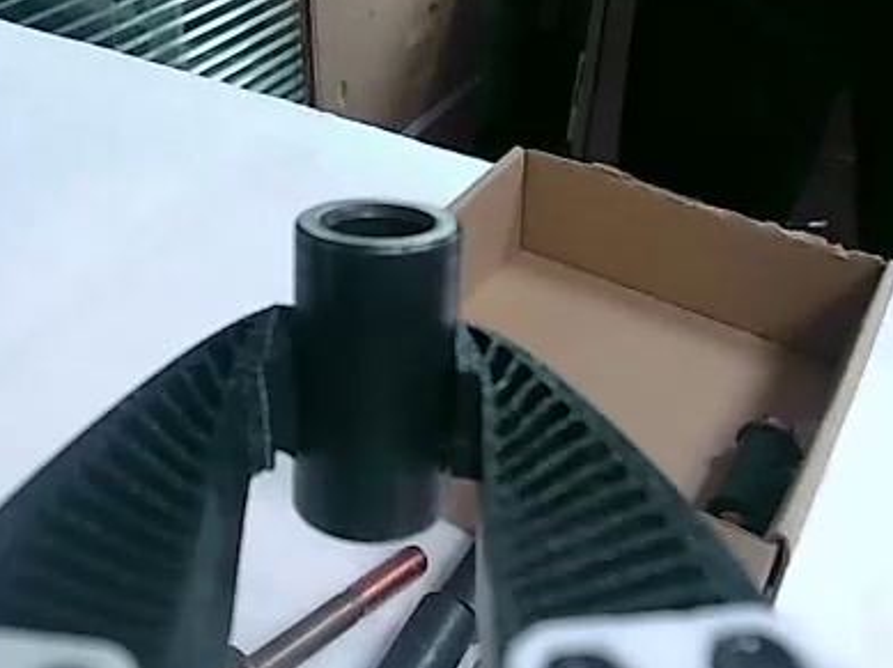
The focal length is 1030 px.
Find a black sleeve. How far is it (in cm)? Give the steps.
Pixel: (370, 327)
Edges: (368, 542), (378, 201)
Size in pixels = √((378 - 368)² + (542 - 201)²) = 341 px
True size ≈ 4.3 cm
Depth = focal length × true size / size in pixels = 1030 × 4.3 / 341 = 13.0 cm
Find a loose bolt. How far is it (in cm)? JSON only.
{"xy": [329, 623], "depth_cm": 29.2}
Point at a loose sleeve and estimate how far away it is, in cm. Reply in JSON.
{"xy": [418, 664], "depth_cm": 27.4}
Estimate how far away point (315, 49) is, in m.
1.183
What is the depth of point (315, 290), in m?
0.121
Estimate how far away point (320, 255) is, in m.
0.120
